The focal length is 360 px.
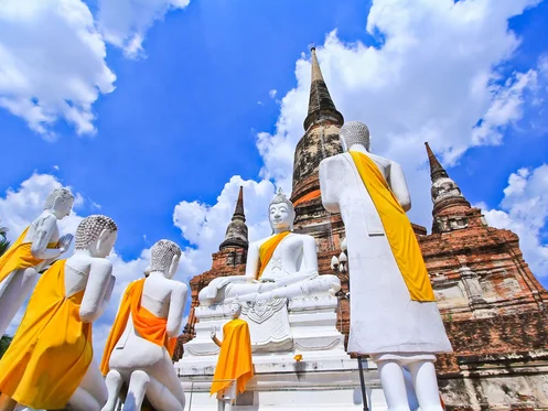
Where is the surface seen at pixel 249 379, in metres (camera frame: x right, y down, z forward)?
(-0.27, 1.99, 4.08)

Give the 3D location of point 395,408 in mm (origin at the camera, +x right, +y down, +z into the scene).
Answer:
(776, 1295, 2261)

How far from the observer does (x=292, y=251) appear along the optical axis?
5.87 meters

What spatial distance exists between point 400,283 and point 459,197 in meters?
16.0

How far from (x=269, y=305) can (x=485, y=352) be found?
6.01m

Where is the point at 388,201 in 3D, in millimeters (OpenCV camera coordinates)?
(993, -38, 3079)

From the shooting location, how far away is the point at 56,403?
2221 mm

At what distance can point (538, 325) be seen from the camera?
812 cm

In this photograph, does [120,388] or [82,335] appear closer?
[82,335]

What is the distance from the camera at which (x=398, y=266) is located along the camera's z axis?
8.86 feet

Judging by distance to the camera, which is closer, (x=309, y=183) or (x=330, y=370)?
(x=330, y=370)

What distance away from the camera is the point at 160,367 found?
295cm

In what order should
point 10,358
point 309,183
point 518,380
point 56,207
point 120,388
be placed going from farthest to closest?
point 309,183
point 518,380
point 56,207
point 120,388
point 10,358

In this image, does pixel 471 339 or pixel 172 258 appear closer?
pixel 172 258

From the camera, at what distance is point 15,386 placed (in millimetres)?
2240

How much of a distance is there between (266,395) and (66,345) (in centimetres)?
254

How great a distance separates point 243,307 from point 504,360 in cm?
632

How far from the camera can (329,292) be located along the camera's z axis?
5.12 meters

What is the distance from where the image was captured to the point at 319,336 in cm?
453

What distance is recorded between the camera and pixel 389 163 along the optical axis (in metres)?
3.59

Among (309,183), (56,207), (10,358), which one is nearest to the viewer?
(10,358)

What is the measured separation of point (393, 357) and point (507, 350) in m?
7.34

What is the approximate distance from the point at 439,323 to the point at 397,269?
0.47 metres
